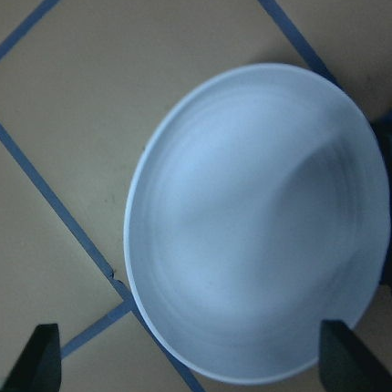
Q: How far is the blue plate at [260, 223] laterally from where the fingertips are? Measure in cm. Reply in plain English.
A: The off-center distance of the blue plate at [260, 223] from the gripper centerline is 6.6 centimeters right.
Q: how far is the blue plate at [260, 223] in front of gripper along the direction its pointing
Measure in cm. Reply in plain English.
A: The axial distance from the jaws to the blue plate at [260, 223] is 15.9 centimeters.
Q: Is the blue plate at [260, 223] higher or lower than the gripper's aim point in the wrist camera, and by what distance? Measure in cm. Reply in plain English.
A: Aligning the fingers with the blue plate at [260, 223], as seen in the wrist camera, takes a vertical move of 0.6 centimeters up.
